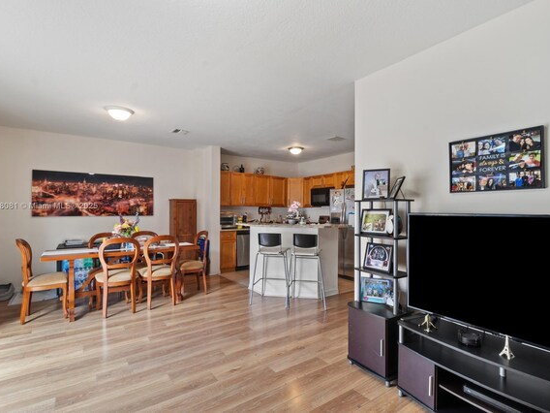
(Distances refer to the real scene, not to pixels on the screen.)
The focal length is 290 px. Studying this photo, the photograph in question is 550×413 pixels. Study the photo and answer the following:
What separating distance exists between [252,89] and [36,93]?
250 cm

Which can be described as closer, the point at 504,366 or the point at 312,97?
the point at 504,366

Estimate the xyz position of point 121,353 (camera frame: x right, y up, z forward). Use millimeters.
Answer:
(-1442, -1383, 2812)

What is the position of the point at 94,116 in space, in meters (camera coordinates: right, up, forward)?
(-2.60, 1.29, 4.32)

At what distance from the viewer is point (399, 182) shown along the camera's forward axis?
2458 millimetres

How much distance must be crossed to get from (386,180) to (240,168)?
16.6 ft

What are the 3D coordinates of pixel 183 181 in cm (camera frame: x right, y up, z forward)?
(-205, 56, 666)

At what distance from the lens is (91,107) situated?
12.8ft

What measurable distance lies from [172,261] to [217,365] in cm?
197

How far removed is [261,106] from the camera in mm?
3856

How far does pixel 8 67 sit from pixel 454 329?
445 centimetres

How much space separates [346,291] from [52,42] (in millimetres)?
4772

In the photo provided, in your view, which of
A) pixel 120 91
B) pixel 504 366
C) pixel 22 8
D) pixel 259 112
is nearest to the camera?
pixel 504 366

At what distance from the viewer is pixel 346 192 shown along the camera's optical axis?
6283mm

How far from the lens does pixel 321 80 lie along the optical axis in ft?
10.1

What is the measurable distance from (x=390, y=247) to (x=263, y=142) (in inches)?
159

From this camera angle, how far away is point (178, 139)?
567 cm

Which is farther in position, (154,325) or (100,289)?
(100,289)

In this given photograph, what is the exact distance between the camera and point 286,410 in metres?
1.99

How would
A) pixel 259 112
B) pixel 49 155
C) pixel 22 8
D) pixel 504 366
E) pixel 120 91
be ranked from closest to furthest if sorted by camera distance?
pixel 504 366 < pixel 22 8 < pixel 120 91 < pixel 259 112 < pixel 49 155

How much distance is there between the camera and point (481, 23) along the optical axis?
2048 mm

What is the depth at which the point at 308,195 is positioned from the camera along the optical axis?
24.4 feet

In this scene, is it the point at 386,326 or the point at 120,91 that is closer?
the point at 386,326
